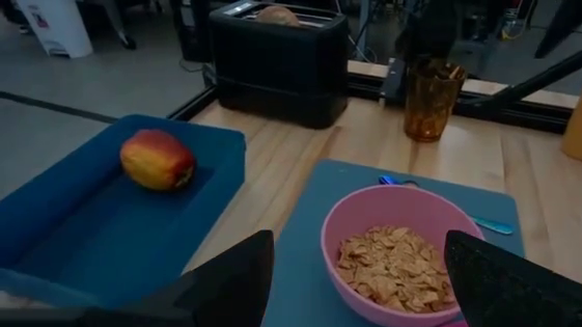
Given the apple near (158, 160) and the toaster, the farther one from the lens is the toaster.
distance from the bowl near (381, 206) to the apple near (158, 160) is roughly 28 centimeters
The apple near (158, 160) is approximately 8 centimeters in width.
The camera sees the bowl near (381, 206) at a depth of 37 centimeters.
